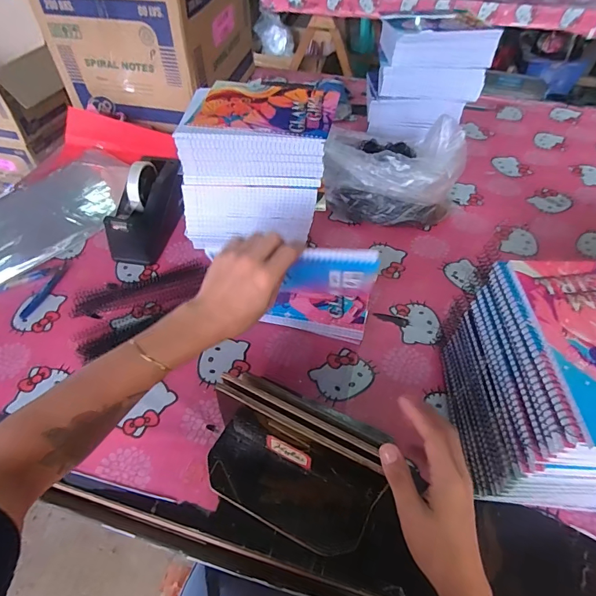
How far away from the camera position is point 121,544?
1179mm

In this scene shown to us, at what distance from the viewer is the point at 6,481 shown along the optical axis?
315 millimetres

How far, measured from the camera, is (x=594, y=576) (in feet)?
1.371

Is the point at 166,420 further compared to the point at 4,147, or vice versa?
the point at 4,147

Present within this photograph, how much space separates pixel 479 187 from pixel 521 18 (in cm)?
153.7

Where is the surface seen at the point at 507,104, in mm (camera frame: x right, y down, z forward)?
(583, -536, 1146)

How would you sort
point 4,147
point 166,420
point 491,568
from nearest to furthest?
point 491,568 < point 166,420 < point 4,147

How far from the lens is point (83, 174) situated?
916 mm

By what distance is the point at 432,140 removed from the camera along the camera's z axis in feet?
2.482

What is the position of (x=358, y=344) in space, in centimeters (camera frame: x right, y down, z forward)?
(9.1, 7.1, 59.8)

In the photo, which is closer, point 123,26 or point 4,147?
point 123,26

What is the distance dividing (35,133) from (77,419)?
2.135m

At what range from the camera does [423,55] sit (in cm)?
83.0

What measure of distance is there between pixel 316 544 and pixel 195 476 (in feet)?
0.523

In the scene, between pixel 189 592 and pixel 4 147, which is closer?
pixel 189 592

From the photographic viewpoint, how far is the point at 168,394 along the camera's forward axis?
0.540 meters

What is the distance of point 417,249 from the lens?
0.737 metres

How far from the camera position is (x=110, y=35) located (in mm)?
858

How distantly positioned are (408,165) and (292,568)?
619mm

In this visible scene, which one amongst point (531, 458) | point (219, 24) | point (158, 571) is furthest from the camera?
point (158, 571)

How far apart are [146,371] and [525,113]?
1172mm

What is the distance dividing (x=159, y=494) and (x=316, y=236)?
493 millimetres

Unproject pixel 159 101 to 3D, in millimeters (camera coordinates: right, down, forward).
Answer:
(-325, -459, 942)
